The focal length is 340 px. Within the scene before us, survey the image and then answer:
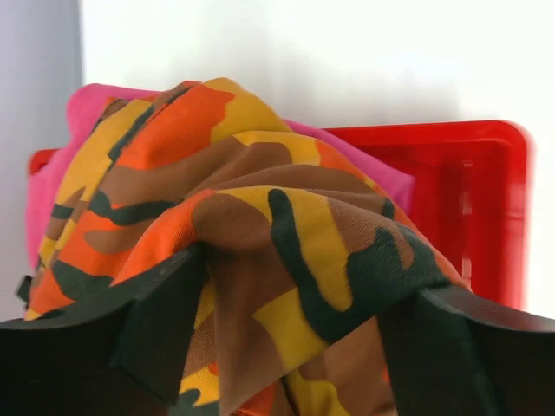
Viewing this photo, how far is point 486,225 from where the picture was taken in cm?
21.8

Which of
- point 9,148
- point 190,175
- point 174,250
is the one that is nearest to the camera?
point 174,250

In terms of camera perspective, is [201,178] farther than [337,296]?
Yes

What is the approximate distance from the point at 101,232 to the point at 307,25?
0.263m

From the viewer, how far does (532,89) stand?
10.28 inches

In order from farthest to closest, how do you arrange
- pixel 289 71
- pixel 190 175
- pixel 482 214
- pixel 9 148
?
pixel 9 148 → pixel 289 71 → pixel 482 214 → pixel 190 175

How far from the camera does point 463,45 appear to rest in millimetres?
275

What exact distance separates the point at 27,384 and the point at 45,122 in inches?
18.67

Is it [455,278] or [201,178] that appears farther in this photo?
[201,178]

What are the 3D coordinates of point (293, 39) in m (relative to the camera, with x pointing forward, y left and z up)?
(0.323, -0.011, 0.162)

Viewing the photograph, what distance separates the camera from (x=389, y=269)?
98 mm

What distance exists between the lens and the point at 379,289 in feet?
0.325

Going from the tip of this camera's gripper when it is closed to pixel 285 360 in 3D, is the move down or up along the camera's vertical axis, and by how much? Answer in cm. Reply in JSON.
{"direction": "down", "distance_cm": 3.3}

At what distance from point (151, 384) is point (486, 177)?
0.220 meters

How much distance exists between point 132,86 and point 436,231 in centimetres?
35.9

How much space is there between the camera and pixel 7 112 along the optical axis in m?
0.389

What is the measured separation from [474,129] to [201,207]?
0.183m

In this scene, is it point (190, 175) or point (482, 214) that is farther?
point (482, 214)

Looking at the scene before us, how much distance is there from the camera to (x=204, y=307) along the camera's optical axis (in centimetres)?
13.2

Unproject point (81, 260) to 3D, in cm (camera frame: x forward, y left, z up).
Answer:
(17.4, 10.4, -2.7)

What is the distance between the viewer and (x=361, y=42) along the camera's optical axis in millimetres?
302

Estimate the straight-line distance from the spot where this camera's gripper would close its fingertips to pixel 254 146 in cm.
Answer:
5.5

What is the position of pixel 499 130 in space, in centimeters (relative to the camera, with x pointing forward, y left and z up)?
(20.6, -13.3, 4.8)

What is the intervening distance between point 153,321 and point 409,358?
7.4 cm

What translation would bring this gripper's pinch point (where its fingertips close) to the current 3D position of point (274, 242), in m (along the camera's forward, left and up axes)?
(-0.038, 0.003, 0.008)

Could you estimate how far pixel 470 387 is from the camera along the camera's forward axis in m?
0.066

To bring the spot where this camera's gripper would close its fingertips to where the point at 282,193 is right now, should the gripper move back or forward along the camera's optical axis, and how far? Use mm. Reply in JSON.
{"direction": "back", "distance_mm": 36}
